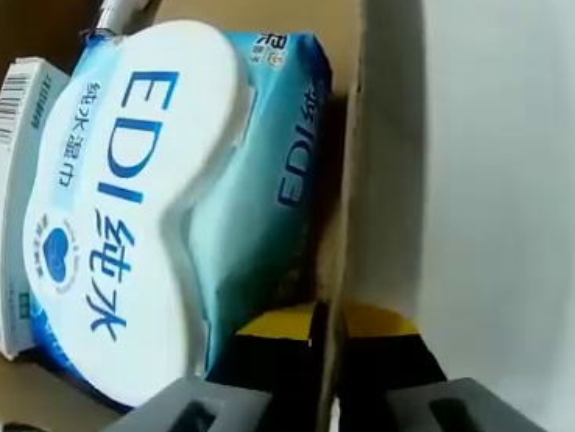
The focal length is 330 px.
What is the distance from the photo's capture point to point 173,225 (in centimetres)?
7.7

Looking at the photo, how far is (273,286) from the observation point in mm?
101

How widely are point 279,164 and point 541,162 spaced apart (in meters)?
0.114

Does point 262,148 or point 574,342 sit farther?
point 574,342

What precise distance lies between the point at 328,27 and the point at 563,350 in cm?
19.0

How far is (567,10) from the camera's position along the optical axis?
10.5cm

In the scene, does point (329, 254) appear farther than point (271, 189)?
Yes

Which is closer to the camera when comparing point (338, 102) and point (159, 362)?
point (159, 362)

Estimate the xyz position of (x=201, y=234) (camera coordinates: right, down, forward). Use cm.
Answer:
(-2.1, 0.5, 7.9)

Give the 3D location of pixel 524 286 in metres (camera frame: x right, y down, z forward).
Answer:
(0.097, 0.034, 0.111)

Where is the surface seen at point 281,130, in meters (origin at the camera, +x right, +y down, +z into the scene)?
(-0.002, -0.023, 0.085)

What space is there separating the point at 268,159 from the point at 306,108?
0.021 metres

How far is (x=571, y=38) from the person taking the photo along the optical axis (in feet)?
0.347

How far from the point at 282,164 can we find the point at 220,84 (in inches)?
1.07

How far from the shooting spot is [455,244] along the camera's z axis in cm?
11.8

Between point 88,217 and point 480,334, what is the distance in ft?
0.479

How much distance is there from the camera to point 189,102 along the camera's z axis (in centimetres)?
7.6

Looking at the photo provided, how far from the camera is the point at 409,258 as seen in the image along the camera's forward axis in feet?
0.400

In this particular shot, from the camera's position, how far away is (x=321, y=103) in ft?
0.324

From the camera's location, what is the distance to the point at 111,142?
3.13 inches

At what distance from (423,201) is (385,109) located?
0.041 m
